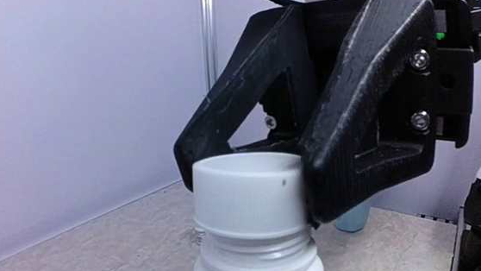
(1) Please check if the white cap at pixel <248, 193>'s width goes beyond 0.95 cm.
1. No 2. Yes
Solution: 2.
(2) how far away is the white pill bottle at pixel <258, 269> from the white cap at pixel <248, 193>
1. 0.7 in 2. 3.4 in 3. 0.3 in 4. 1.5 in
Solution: 1.
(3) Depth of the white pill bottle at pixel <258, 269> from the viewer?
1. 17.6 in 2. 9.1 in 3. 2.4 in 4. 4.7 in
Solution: 3.
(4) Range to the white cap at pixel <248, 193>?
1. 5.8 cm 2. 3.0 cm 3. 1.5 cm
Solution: 1.
